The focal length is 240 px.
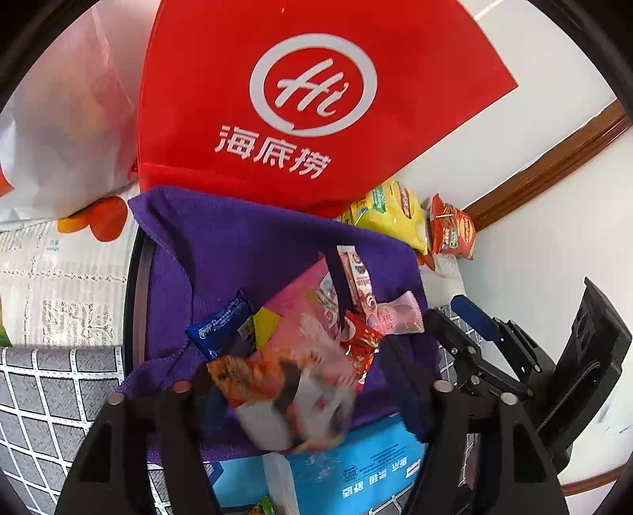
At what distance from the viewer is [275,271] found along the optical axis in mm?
238

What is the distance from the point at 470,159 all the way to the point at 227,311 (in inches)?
19.82

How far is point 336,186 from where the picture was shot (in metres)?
0.223

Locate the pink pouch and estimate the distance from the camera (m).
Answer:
(305,301), 0.163 m

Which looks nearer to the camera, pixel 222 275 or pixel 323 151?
pixel 323 151

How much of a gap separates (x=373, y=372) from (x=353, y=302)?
3.35 inches

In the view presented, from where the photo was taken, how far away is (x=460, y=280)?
48.5 cm

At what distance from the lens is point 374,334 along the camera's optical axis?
240mm

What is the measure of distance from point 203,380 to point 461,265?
2.336 ft

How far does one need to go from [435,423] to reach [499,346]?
0.167 m

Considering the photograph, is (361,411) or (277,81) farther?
(361,411)

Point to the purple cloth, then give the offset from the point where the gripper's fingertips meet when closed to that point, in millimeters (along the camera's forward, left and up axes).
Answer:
(222, 254), offset (83, 83, 54)

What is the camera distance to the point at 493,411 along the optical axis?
61 mm

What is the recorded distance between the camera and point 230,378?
85mm

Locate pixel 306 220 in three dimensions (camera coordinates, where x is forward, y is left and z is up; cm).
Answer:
(24.4, 0.5, 5.5)

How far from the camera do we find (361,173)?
20.9 cm

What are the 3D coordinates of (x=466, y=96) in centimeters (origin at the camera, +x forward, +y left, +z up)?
(11.6, -11.4, 13.2)

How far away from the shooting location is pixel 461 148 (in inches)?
13.60

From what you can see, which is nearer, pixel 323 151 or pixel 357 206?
pixel 323 151
